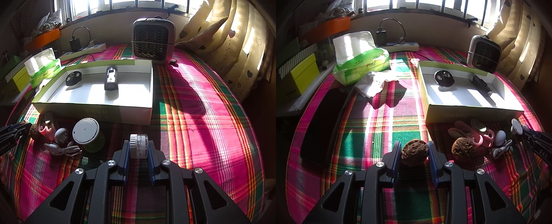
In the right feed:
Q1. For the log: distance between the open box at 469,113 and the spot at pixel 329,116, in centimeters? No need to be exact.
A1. approximately 22 centimeters

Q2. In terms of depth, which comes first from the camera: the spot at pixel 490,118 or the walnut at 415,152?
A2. the walnut at 415,152

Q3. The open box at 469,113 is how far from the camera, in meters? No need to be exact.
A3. approximately 0.14 meters

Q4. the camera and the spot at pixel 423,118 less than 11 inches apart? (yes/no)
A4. yes

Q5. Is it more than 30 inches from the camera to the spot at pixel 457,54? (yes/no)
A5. no

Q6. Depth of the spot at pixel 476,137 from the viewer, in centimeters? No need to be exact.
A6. approximately 12 centimeters

